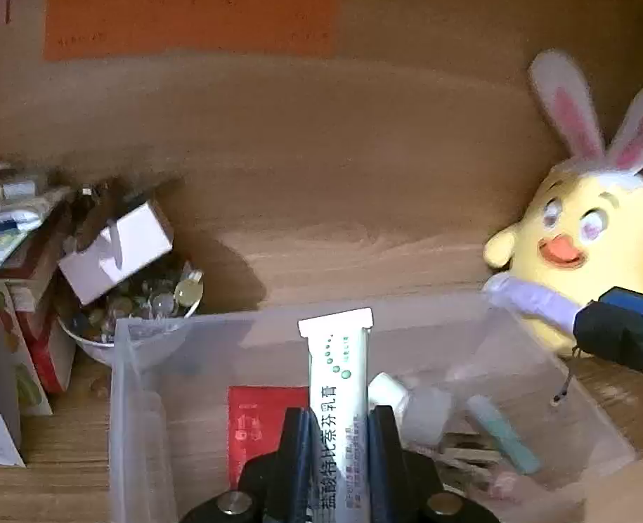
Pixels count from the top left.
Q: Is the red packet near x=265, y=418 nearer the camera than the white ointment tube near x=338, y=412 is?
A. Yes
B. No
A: B
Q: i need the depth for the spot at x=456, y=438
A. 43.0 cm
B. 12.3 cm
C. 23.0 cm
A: C
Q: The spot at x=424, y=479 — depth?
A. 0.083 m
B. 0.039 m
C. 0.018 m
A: A
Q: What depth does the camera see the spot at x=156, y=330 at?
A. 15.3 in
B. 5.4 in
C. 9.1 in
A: C
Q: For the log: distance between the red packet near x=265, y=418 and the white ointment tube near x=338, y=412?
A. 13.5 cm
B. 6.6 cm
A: A
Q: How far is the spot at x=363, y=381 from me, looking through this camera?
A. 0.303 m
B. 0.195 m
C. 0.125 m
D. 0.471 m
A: C
